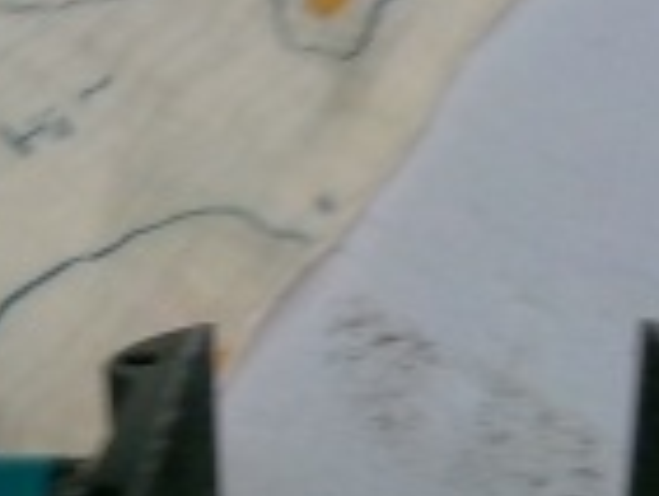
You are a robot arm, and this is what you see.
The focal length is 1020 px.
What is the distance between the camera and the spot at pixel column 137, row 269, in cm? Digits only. 17.0
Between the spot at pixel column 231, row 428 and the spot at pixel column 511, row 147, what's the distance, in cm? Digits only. 7.9
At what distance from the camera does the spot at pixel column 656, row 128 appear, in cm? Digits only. 19.9
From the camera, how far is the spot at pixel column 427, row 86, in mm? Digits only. 205
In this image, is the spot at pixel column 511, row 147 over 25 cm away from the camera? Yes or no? no
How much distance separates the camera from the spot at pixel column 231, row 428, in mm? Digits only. 150
